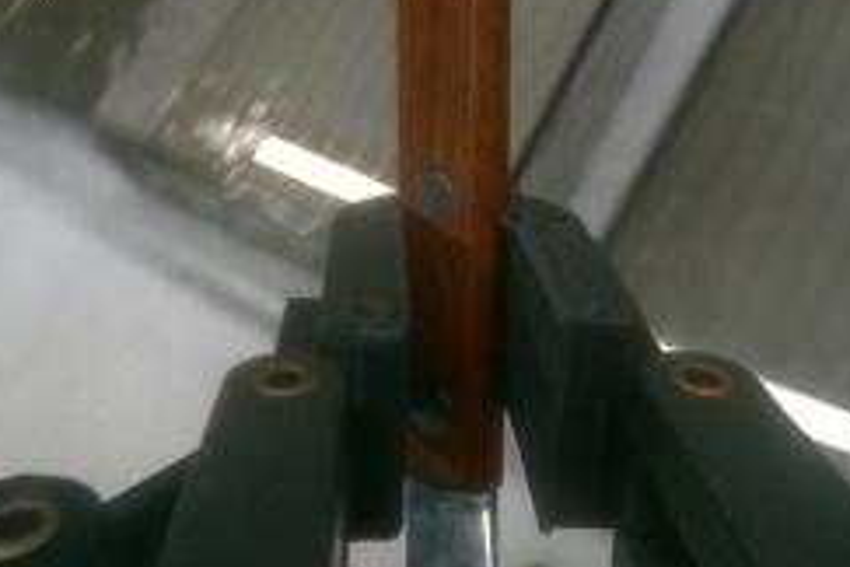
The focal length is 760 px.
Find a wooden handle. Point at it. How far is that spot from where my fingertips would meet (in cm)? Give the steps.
Where the fingertips would meet: pixel (440, 247), depth ~ 11.2 cm
Wooden handle: pixel (456, 208), depth ~ 9.0 cm
Forward = object depth - fingertip depth = 9.0 - 11.2 = -2.2 cm
Right of the fingertips ~ 0.0 cm
Down from the fingertips ~ -0.6 cm
Distance = sqrt(forward**2 + right**2 + down**2) = sqrt((-2.2)**2 + 0.0**2 + (-0.6)**2) = 2.3 cm
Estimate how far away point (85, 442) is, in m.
0.243
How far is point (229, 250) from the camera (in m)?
0.259
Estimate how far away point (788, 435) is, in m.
0.060
